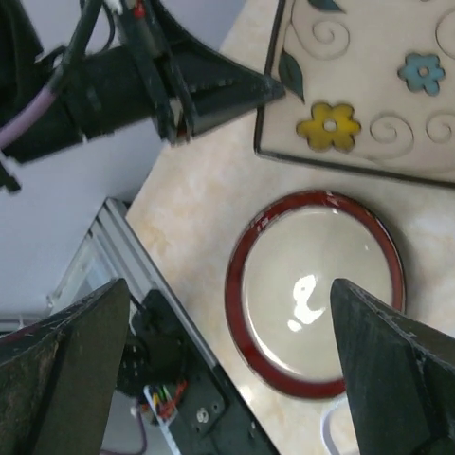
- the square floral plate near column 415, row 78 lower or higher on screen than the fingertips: Higher.
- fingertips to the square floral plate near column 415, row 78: 271 mm.
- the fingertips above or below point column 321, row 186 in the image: Below.
